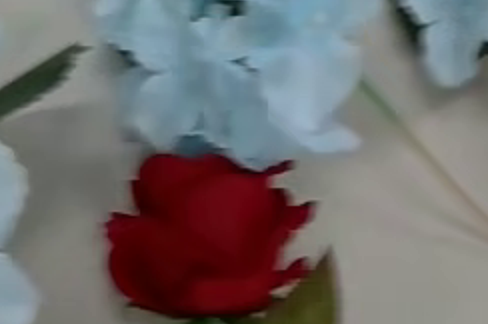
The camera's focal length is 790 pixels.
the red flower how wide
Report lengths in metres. 0.07 m
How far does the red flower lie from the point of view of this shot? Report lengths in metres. 0.28 m
